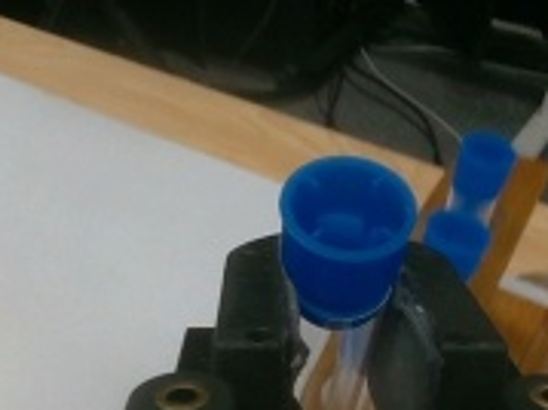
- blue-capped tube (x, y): (347, 252)
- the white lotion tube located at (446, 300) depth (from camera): White lotion tube not found.
